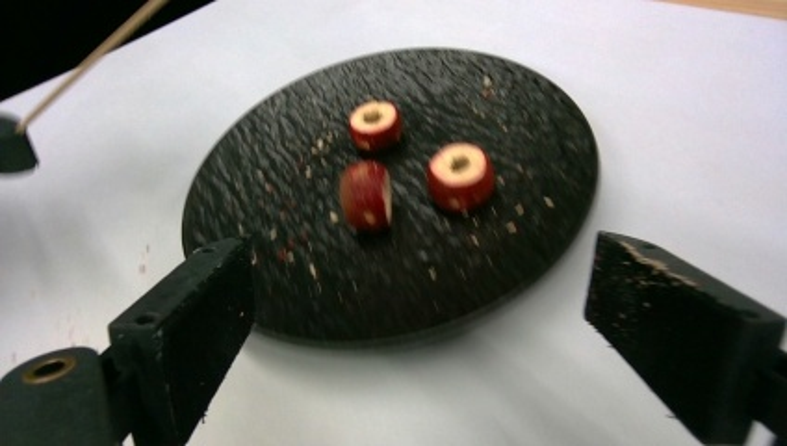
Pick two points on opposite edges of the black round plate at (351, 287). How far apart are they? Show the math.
Physical size ≈ 17.1 cm
Edge pixels: (255, 240), (588, 129)
Apparent size = √((588 - 255)² + (240 - 129)²) = 351 px
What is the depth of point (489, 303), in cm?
14.6
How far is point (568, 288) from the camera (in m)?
0.17
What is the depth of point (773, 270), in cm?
15.7
